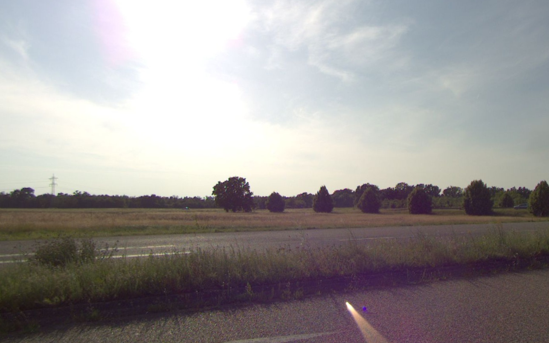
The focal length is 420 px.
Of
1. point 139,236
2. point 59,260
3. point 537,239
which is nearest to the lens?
point 59,260

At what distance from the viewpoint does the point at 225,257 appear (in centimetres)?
677

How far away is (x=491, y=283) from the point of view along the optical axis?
22.7 ft

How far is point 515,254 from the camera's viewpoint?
9.09m

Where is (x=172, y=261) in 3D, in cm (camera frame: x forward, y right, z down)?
(626, -151, 128)

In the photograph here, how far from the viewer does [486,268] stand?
8245 millimetres

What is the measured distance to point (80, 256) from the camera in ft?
22.1

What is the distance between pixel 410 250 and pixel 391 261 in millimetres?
932

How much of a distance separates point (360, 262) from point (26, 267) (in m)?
5.11

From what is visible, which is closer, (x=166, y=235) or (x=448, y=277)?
(x=448, y=277)

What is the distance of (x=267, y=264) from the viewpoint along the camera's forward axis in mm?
6620

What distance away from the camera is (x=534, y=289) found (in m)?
6.45

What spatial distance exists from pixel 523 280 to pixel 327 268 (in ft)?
11.6

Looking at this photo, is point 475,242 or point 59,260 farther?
point 475,242

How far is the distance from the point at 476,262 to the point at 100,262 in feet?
23.1

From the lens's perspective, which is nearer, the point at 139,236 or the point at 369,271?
the point at 369,271

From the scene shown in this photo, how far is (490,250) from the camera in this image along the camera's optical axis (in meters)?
8.87

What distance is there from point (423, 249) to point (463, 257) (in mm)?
823

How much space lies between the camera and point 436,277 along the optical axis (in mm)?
7302

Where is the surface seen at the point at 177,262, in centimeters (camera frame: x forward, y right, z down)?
(611, -140, 127)

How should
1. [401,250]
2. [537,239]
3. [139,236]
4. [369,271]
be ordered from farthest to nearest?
[139,236] → [537,239] → [401,250] → [369,271]

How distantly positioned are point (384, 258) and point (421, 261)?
0.92 metres

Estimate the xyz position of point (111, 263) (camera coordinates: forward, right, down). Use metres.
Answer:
(5.97, -2.28, 1.24)
